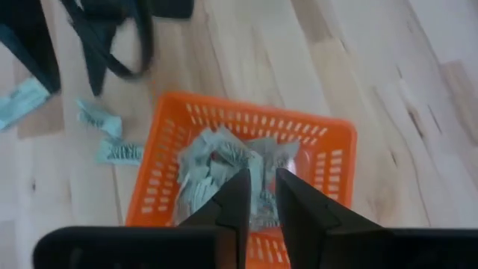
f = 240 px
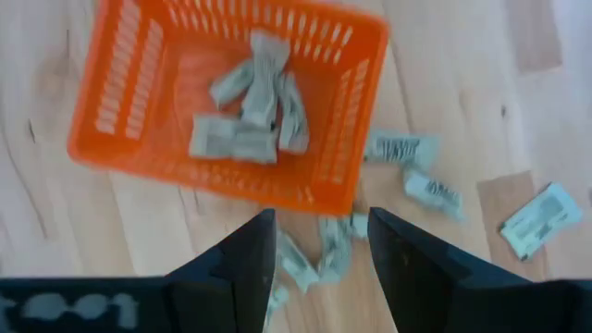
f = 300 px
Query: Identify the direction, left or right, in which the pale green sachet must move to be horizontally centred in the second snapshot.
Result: left
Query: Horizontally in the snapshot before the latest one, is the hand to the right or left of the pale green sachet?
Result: right
